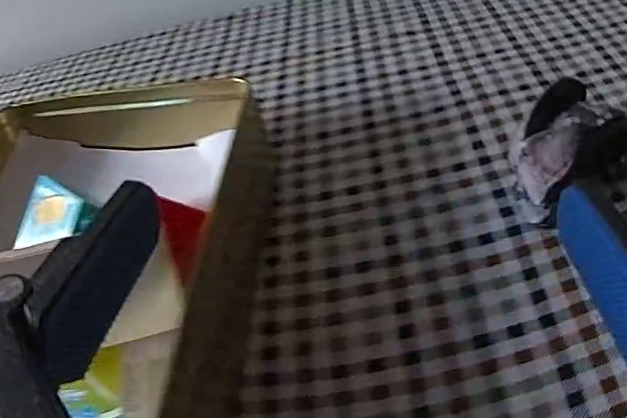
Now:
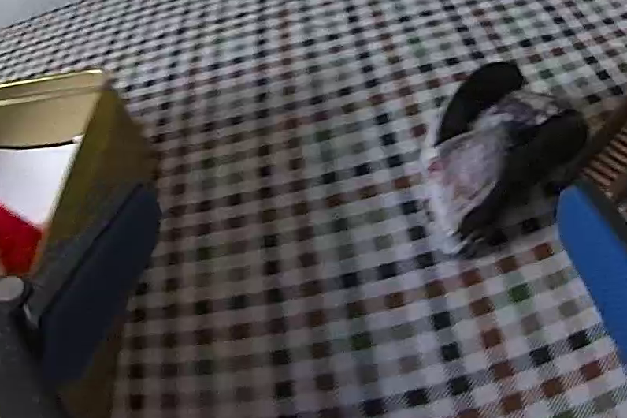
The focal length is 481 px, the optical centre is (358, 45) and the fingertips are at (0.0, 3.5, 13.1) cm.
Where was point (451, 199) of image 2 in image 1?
[538, 175]
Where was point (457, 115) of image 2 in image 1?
[538, 118]
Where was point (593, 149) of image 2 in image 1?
out of view
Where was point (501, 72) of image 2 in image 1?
[569, 87]
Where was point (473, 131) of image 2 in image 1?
[551, 129]
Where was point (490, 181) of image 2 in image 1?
[567, 163]
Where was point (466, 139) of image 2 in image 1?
[547, 134]
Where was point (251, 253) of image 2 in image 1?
[371, 230]
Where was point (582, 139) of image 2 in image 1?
out of view
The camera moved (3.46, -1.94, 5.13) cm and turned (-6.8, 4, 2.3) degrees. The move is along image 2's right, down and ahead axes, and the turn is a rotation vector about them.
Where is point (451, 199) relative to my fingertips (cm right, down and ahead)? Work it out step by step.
Match in image 1: (538, 175)
Lens distortion: noticeable, but triangulation still works here
Without the rotation = (538, 175) rotated by (6.8, -4, -2.3) degrees = (501, 107)
Shift in y = 107 − 199 = -92 px
Pixels from centre = 107 − 45 = 62 px
Depth = (focal length × move down − pixels from centre × move ahead) ÷ shift = (481 × (-1.94) − 62 × 5.13) ÷ (-92) = (-933.14 − 318.06) ÷ (-92) = -1251.2 ÷ (-92) = 13.6 cm
Right of the camera ≈ 2.8 cm
Down from the camera ≈ 4.6 cm
Offset = (right, down, depth) − fingertips = (2.8, 4.6, 13.6) − (0.0, 3.5, 13.1) = (2.8, 1.1, 0.5) cm
Between the fingers? maybe
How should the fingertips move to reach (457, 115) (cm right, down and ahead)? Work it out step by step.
Match in image 1: (538, 118)
Lens distortion: small
Without the rotation = (538, 118) rotated by (6.8, -4, -2.3) degrees = (501, 53)
Shift in y = 53 − 115 = -62 px
Pixels from centre = 53 − 45 = 8 px
Depth = (focal length × move down − pixels from centre × move ahead) ÷ shift = (481 × (-1.94) − 8 × 5.13) ÷ (-62) = (-933.14 − 41.04) ÷ (-62) = -974.18 ÷ (-62) = 15.7 cm
Right of the camera = (x − centre x) × depth ÷ focal length = (457 − 358) × 15.7 ÷ 481 = 3.2 cm
Down from the camera = (y − centre y) × depth ÷ focal length = (115 − 45) × 15.7 ÷ 481 = 2.3 cm
Offset = (right, down, depth) − fingertips = (3.2, 2.3, 15.7) − (0.0, 3.5, 13.1) = (3.2, -1.2, 2.6) cm
Between the fingers? no
